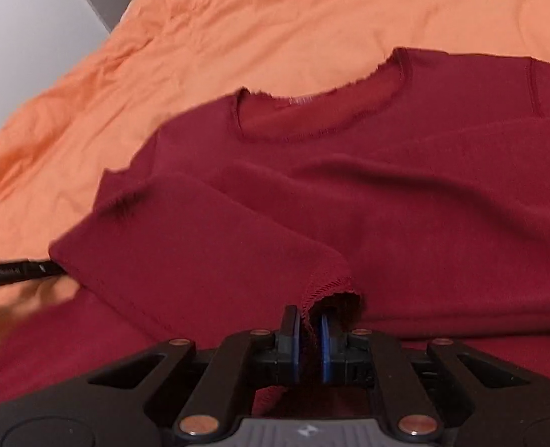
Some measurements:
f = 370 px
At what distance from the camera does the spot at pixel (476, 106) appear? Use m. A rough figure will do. Close to 0.21 meters.
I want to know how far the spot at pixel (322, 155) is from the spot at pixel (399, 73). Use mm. roughly 108 millimeters
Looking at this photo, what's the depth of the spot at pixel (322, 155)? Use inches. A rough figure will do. I'd estimate 10 inches.
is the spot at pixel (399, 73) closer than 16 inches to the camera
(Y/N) Y
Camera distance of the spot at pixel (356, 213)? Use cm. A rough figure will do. Roughly 19 centimeters from the viewpoint.
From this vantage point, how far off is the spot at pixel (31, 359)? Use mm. Around 226 millimeters.
